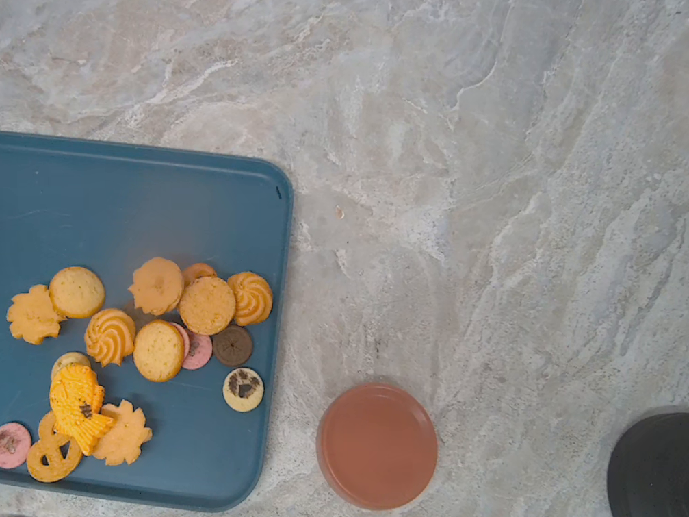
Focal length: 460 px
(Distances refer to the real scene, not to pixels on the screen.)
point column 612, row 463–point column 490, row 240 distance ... 17.8 cm
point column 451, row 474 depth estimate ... 33.4 cm
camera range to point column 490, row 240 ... 41.8 cm
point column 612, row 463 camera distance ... 35.1 cm
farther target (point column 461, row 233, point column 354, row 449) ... Point column 461, row 233
